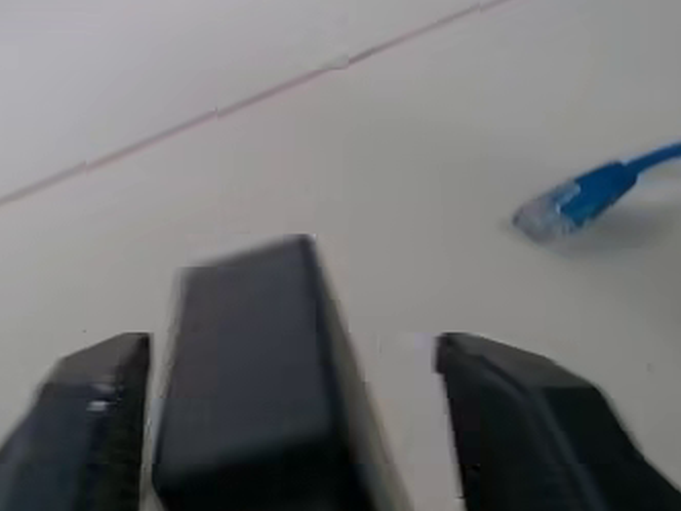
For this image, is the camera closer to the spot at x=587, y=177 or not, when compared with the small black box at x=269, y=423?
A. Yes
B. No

B

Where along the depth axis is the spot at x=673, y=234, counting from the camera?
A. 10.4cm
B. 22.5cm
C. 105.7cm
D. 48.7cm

B

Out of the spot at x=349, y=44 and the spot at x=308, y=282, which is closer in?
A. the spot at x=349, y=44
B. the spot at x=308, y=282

B

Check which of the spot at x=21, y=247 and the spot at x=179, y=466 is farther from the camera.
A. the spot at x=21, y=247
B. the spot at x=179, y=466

A

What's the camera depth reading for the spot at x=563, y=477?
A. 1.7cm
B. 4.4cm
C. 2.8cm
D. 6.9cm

D

